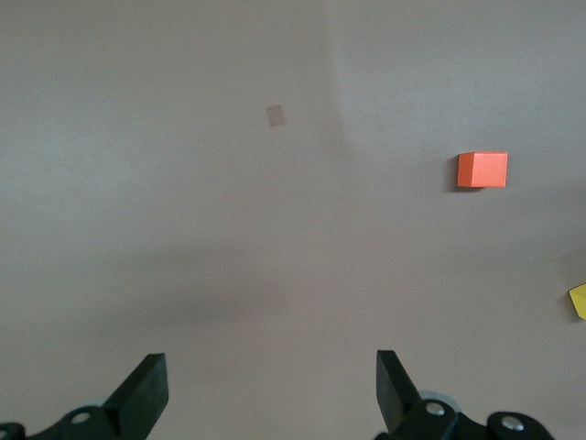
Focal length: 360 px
Quick one: depth of the point at [426, 396]? [centimeters] No need to be exact.
about 59 cm
What distance separates the point at [406, 302] from the point at [75, 302]? [centimeters] No need to be exact.
about 54 cm
Estimate the distance from the camera to the point at [552, 324]. [centimeters] No need to be exact.
about 58 cm
At what distance from the camera does the point at [31, 352] appear? [centimeters] No need to be exact.
about 59 cm
Depth of the point at [406, 302] from the viewer? [centimeters] No need to be exact.
about 57 cm
Compute the depth of the point at [383, 300] in camera coordinates. [centimeters] No need to be exact.
about 57 cm
